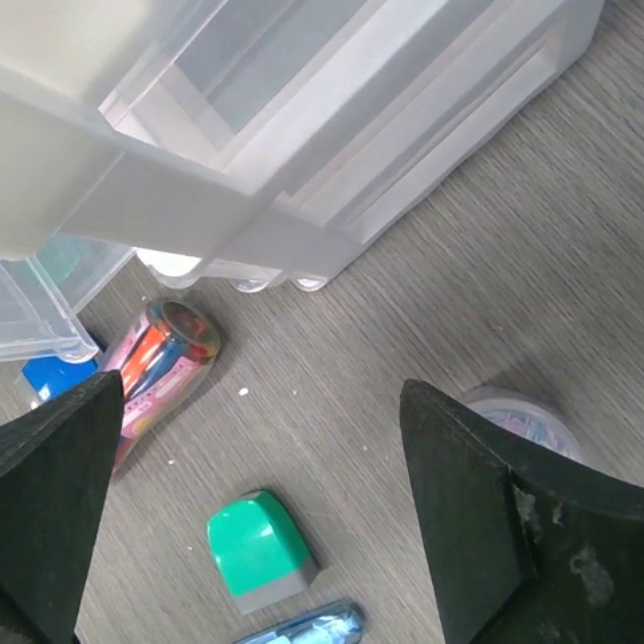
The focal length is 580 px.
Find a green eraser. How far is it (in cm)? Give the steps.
Pixel: (259, 550)
Edges: (234, 502), (282, 598)
Size in the image = √((282 - 234)² + (598 - 502)²) = 107 px
Physical size ≈ 5.2 cm
Distance from the camera = focal length · physical size / size in the image = 580 · 5.2 / 107 = 28.2 cm
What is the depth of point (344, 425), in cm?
29.3
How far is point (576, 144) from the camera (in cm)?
25.1
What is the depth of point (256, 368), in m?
0.31
